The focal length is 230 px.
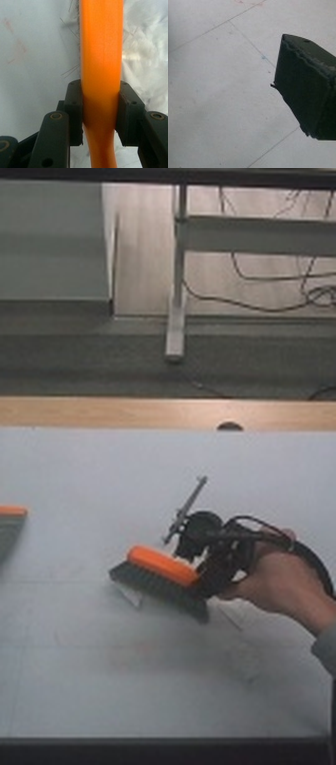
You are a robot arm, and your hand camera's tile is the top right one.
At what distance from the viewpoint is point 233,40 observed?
175 millimetres

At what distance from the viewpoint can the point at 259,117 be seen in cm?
15.0

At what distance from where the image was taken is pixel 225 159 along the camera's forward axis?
0.439 feet

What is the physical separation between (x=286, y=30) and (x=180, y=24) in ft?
0.28

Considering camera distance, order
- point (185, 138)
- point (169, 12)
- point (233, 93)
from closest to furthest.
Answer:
point (185, 138) → point (233, 93) → point (169, 12)

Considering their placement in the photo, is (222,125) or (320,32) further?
(320,32)

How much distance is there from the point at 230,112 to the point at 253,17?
0.09m

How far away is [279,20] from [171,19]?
87 mm

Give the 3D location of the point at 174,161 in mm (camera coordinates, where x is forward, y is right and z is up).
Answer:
(127, -44, -44)

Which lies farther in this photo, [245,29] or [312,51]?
[245,29]

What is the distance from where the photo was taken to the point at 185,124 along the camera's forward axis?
138 mm

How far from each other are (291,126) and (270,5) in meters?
0.10

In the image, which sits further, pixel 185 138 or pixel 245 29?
pixel 245 29

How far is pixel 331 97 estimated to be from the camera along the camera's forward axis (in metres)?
0.09

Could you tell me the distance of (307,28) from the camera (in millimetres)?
194

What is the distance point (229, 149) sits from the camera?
0.449 feet

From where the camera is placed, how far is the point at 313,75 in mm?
91

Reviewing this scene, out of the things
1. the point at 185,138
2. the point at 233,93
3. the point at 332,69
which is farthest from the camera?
the point at 233,93

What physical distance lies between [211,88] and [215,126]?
0.03 meters

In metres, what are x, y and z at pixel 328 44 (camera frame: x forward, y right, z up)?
(0.188, 0.055, 0.030)

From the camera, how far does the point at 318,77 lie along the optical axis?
0.288ft

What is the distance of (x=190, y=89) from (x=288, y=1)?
0.12 meters

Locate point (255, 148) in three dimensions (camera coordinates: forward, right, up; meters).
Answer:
(0.140, 0.001, -0.038)
